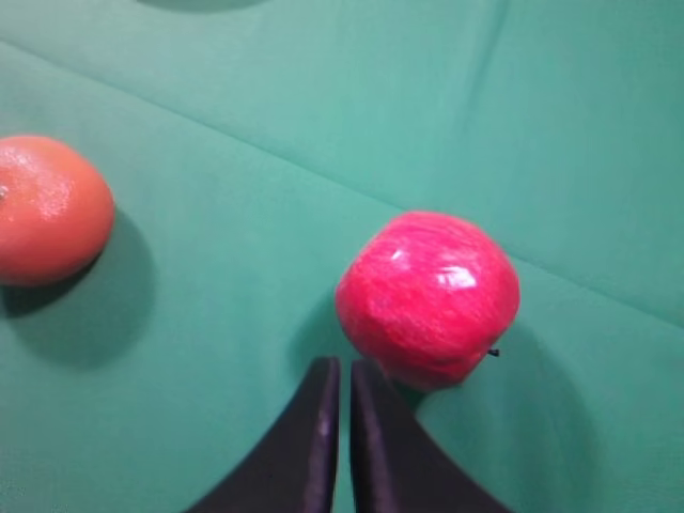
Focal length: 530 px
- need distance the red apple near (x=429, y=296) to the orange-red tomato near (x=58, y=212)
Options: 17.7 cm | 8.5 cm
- 17.7 cm
